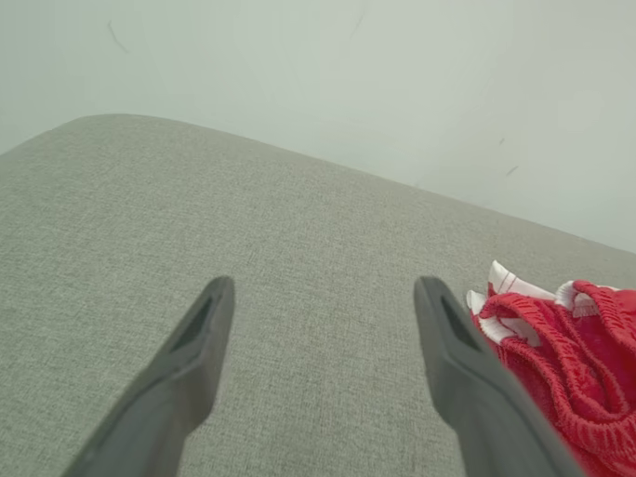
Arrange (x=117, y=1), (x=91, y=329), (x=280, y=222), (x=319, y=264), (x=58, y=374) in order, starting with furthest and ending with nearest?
(x=117, y=1) > (x=280, y=222) > (x=319, y=264) > (x=91, y=329) > (x=58, y=374)

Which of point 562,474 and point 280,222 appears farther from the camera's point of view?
point 280,222

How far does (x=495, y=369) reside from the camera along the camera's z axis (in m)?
0.07

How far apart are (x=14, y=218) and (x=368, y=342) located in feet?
0.74

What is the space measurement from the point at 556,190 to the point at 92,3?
66.0 cm

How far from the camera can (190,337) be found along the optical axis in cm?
8.7

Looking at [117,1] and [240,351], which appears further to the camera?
[117,1]

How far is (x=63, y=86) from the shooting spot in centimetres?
62.2

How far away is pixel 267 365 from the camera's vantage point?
0.22m

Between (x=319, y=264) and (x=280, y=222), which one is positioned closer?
(x=319, y=264)

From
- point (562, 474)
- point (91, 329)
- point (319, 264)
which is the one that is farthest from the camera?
point (319, 264)

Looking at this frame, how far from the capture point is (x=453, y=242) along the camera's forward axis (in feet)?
1.17

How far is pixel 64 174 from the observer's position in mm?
325

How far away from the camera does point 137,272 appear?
0.822 ft

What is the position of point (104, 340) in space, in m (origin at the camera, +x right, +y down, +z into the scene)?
(-0.101, 0.048, 0.211)

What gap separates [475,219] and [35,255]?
34.5 cm

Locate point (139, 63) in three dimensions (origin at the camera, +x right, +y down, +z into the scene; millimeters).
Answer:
(-237, -232, 597)

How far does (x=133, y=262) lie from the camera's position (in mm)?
256

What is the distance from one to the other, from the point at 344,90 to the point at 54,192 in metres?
0.39

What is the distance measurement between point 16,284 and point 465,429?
237 mm

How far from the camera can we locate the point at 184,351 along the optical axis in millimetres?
83

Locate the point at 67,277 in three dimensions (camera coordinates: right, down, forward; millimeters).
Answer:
(-134, 21, 238)

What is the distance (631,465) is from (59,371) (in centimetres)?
24.2
